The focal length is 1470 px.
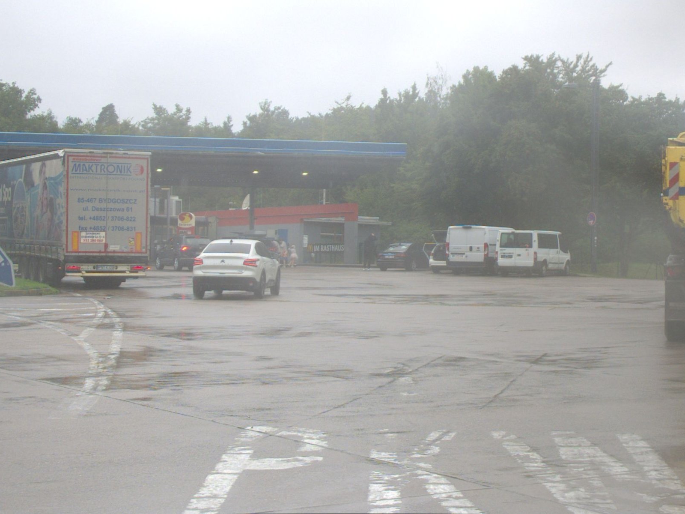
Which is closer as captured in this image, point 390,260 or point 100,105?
point 100,105

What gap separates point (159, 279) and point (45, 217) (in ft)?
12.2

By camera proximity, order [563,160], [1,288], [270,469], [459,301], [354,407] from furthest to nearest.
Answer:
1. [563,160]
2. [1,288]
3. [459,301]
4. [354,407]
5. [270,469]

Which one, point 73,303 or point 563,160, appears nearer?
point 73,303

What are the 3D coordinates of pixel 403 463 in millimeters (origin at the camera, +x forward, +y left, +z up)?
(9758, -406, -1363)

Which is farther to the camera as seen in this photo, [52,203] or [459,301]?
[52,203]

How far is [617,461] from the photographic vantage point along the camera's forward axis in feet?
32.6

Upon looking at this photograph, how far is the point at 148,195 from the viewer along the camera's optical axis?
42.6 meters

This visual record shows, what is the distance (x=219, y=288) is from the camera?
36.1 m

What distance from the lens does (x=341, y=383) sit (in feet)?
49.1

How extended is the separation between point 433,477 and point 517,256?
176 feet

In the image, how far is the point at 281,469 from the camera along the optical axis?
927cm

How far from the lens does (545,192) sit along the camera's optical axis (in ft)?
230

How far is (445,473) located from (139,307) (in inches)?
1330

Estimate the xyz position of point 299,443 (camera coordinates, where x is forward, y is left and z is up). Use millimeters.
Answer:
(10568, 312, -1330)

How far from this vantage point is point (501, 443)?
1087 centimetres

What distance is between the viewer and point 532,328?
24733mm

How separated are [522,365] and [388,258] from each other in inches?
2144

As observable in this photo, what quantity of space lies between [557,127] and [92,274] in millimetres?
35163

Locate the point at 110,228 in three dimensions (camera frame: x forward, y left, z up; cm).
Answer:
(4220, 668, 83)

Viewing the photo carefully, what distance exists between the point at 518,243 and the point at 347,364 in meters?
45.5

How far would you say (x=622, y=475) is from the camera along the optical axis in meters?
9.37

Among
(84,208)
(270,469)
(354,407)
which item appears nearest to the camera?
(270,469)
